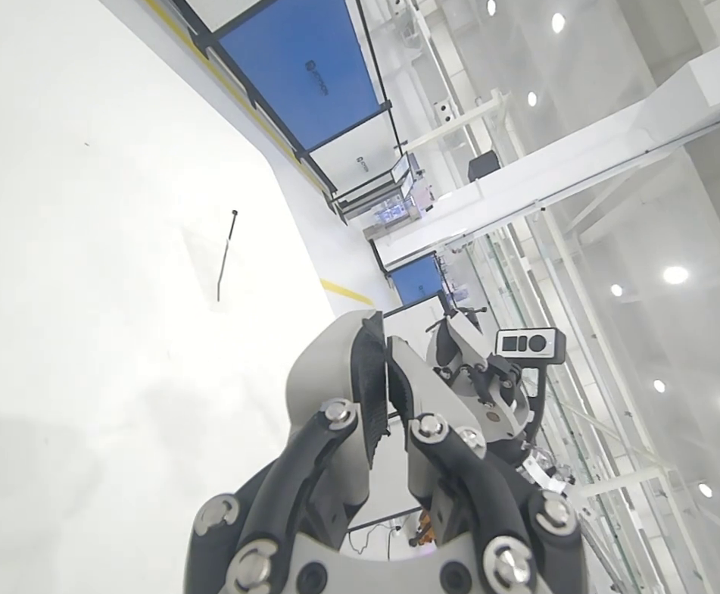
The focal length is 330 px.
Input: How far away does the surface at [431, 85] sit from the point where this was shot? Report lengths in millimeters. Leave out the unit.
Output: 4079
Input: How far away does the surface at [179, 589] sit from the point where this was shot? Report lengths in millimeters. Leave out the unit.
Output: 197
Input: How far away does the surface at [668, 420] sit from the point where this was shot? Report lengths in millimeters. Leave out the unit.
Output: 3391
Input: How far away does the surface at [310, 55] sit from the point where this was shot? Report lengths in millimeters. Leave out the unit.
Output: 1959
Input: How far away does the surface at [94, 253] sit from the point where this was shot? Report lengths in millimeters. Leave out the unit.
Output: 248
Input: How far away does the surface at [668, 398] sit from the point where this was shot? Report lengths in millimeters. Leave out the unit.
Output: 3327
